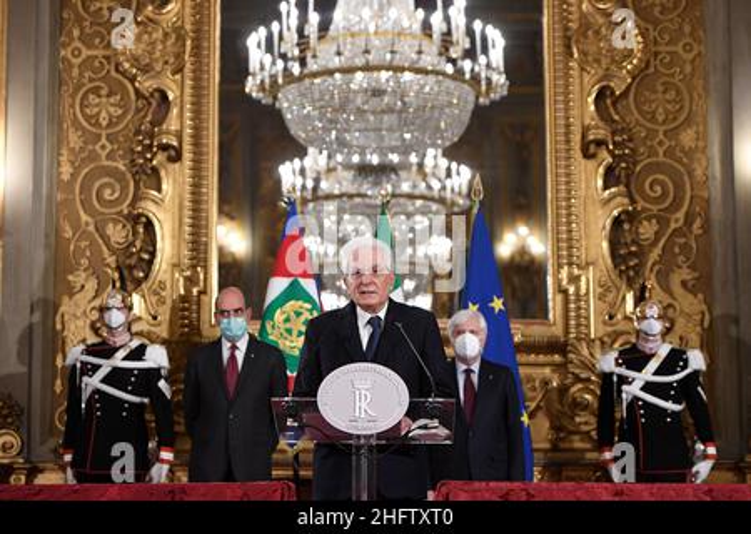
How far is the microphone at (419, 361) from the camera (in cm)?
830.1
